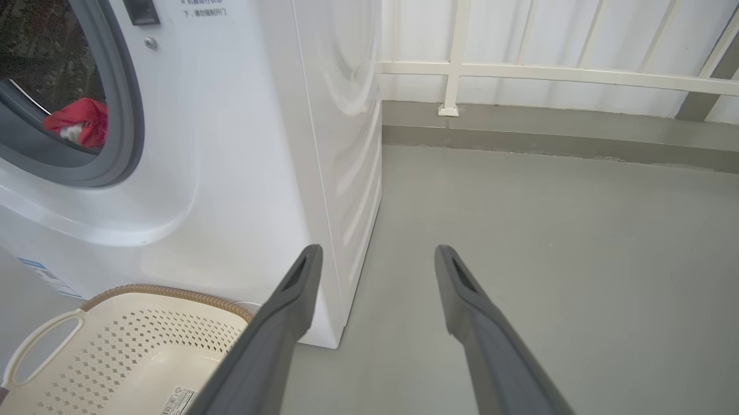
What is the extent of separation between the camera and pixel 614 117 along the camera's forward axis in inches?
40.41

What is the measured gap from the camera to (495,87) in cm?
111.4

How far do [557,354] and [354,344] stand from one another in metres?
0.348

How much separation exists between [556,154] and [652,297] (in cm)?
58.0

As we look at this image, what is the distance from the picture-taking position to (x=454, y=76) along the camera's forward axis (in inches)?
39.25

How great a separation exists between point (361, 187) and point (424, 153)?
0.576 meters

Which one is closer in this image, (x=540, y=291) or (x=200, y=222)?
(x=200, y=222)

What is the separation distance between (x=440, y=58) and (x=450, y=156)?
37.6cm

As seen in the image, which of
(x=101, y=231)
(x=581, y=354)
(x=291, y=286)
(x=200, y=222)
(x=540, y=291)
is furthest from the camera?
(x=540, y=291)

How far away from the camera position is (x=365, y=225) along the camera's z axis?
1.932 ft

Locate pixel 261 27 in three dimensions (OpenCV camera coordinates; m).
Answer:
(-0.065, -0.125, 0.170)

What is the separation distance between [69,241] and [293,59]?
43.7cm

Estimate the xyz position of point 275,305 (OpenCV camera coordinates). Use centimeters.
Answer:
(-2.5, 2.1, 7.8)

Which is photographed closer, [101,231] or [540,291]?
[101,231]

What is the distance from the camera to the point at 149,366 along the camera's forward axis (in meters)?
0.476

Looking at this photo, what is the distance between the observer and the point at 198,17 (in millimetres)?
170

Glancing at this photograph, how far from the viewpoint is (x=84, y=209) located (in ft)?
1.190

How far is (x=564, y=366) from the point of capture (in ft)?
1.497

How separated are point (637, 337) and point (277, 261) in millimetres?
627

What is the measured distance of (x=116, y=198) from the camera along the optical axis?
33.7cm

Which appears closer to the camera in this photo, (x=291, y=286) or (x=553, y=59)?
(x=291, y=286)

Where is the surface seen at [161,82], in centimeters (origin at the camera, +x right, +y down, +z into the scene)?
(-16.6, -12.1, 22.4)

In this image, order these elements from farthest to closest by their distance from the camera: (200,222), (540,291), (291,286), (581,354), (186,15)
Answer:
(540,291) → (581,354) → (200,222) → (186,15) → (291,286)
